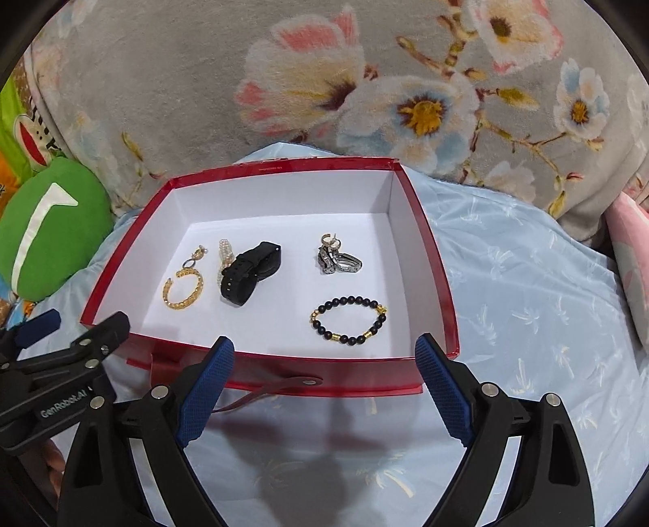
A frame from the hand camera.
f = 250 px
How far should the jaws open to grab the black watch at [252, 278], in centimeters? 3.8cm
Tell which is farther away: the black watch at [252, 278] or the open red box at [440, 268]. the black watch
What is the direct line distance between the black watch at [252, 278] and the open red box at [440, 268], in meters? 0.190m
